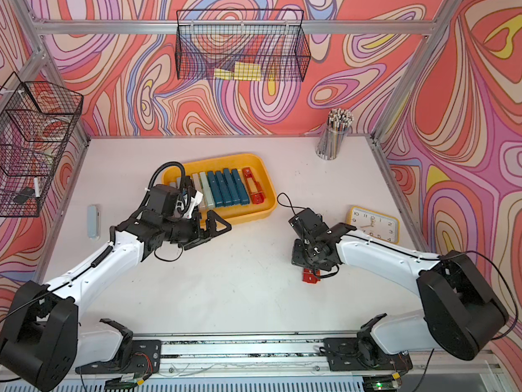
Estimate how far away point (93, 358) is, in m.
0.56
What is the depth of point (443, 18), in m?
0.88
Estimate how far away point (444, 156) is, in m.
0.91
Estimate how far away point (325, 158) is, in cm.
115.4
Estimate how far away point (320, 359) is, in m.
0.75
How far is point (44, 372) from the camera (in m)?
0.41
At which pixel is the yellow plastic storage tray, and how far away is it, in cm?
(262, 166), 105.7 cm
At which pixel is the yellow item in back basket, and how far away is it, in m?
(240, 68), 0.925 m
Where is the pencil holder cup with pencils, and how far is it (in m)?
(339, 120), 1.026 m
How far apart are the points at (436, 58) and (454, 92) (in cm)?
15.3
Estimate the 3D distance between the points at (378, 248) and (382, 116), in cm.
83.3
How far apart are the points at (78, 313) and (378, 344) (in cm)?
58.9
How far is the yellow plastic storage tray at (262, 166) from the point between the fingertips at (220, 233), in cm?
34.1
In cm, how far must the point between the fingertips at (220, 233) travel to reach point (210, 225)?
10.2
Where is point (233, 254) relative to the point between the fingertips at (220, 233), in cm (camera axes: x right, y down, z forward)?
4.0, 9.0, 11.7
